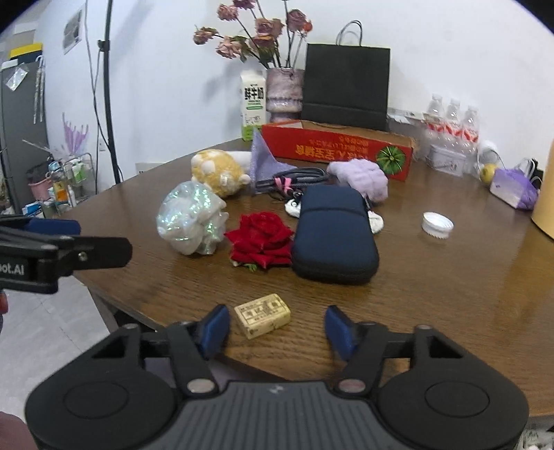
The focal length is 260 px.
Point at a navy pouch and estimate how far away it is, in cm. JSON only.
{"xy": [333, 247], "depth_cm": 19.8}
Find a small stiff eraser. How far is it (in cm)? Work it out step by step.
Location: (260, 316)
Edge pixels: (240, 324), (288, 307)
Size in the image = √((288 - 240)² + (324 - 307)²) = 51 px
Real size ≈ 3.2 cm
Depth = focal length × real size / size in the image = 260 × 3.2 / 51 = 16.3 cm
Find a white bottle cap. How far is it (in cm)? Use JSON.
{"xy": [437, 225], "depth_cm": 25.9}
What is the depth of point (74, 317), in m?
1.024
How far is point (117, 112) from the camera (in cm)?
110.8
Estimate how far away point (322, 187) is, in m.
0.279
